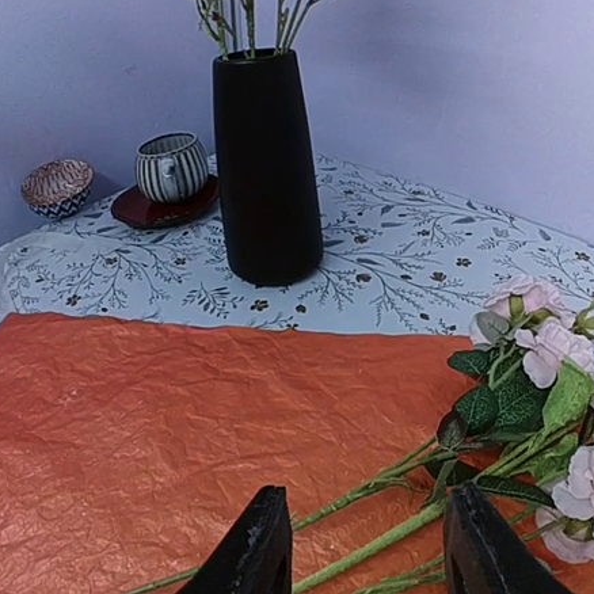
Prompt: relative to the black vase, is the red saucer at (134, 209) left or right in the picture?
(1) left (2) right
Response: (1)

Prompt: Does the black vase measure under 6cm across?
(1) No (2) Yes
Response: (1)

